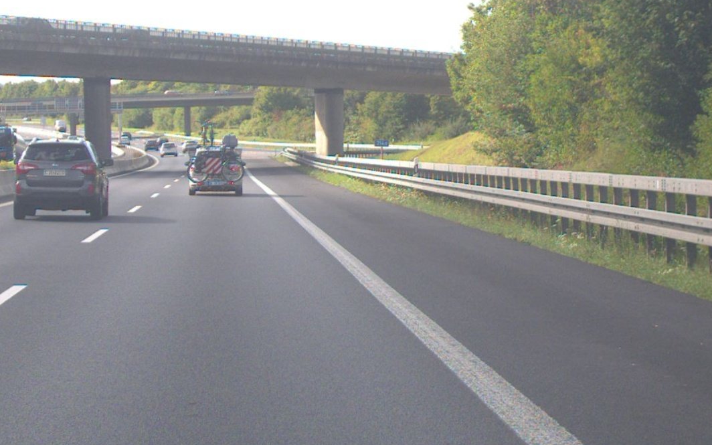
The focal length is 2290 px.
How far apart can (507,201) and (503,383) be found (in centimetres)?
3647

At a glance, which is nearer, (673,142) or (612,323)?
(612,323)

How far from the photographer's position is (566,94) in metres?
65.4

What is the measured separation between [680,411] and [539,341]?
4.89 m

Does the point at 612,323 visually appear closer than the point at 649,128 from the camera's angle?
Yes

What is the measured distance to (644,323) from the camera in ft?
66.7

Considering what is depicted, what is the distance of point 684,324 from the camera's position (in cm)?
2031

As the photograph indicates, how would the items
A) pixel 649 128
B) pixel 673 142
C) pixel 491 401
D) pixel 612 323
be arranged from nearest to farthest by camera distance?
pixel 491 401 → pixel 612 323 → pixel 673 142 → pixel 649 128

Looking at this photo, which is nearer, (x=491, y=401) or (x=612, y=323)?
(x=491, y=401)

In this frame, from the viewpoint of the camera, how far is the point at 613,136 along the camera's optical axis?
2468 inches

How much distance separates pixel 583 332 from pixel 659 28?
26570 millimetres

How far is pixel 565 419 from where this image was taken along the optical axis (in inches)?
520

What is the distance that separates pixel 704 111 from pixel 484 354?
28.9 m

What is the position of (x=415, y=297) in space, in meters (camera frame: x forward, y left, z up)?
(23.66, -0.61, -0.77)

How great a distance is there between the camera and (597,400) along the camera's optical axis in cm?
1417

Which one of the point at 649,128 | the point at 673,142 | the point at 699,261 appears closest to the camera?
the point at 699,261

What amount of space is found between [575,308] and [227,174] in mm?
51373

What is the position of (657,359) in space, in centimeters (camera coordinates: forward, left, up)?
(1716, -223, -101)

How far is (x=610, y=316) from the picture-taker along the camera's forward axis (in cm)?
2127

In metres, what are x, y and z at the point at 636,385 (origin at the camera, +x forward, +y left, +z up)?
(15.19, -1.84, -1.06)

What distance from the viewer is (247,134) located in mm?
74259

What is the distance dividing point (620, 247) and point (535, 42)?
135ft

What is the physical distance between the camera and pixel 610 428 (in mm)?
12821
